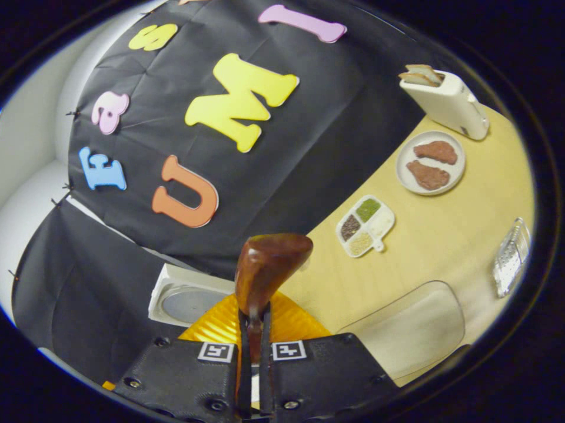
true distance the brown wooden spoon at [267, 265] to pixel [314, 207] = 648 mm.
depth difference (pixel [112, 160] farther than the brown wooden spoon at [267, 265]) = 509 mm.
pixel [208, 174] or pixel [298, 113] farther away = Pixel [208, 174].
farther of pixel [167, 312] and pixel [313, 251] = Pixel [313, 251].
